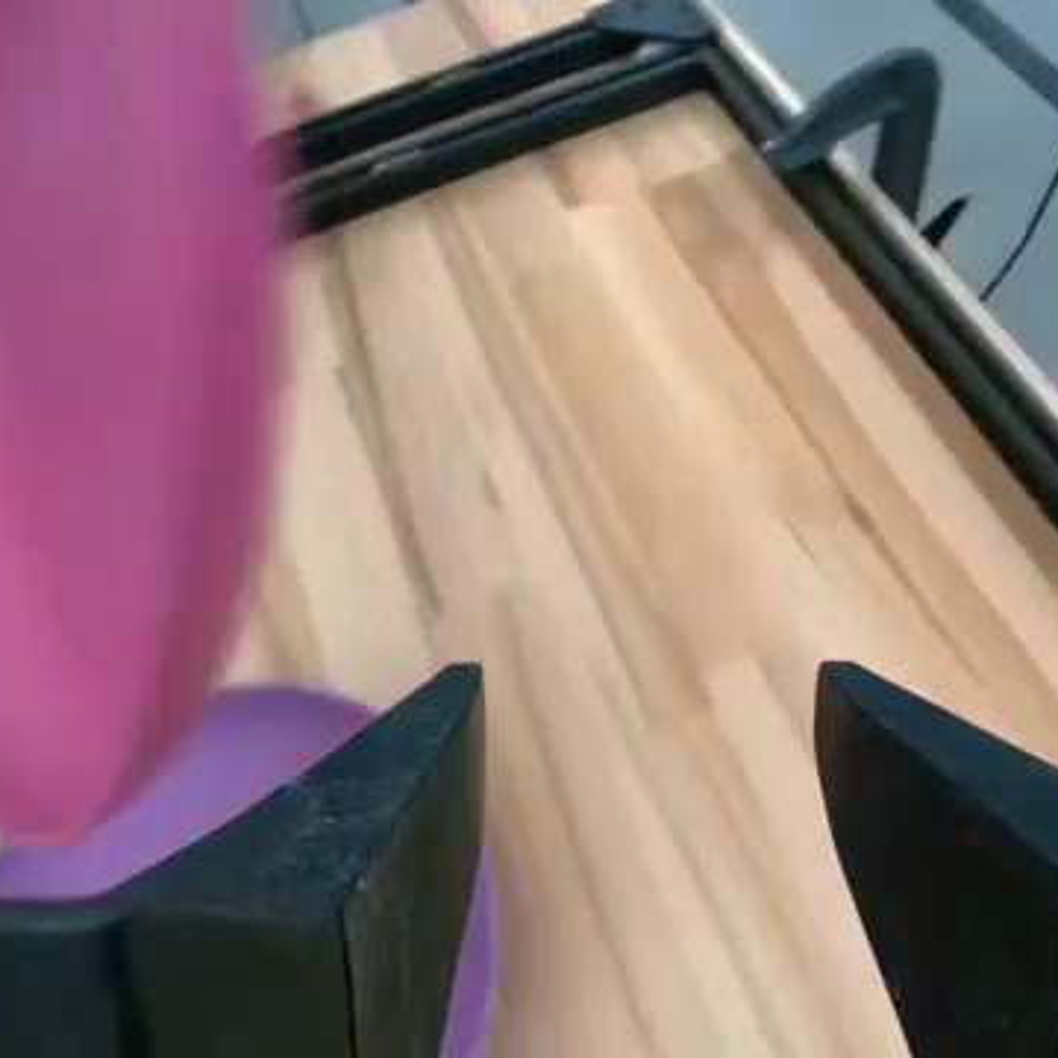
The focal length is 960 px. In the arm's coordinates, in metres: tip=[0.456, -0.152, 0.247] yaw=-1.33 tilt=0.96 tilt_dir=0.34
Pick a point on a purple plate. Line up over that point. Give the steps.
Purple plate: pixel (268, 733)
Going straight down, the gripper lands at: (710, 1006)
Offset right in the image ≈ -0.163 m
Offset up in the image ≈ 0.097 m
Image right, in the arm's axes = (cos(yaw), sin(yaw)) = (cos(-1.33), sin(-1.33)) = (0.238, -0.971)
Image up, in the arm's axes = (-sin(yaw), cos(yaw)) = (0.971, 0.238)
Move = offset right × image right + offset up × image up = -0.163 × (0.238, -0.971) + 0.097 × (0.971, 0.238) = (0.055, 0.181) m
Goal = tip + move = (0.456, -0.152) + (0.055, 0.181) = (0.511, 0.029) m
Distance to move = √(0.055² + 0.181²) = 0.189 m
Lined up before the move (within 0.02 m)? 0.189 ≥ 0.02, so no
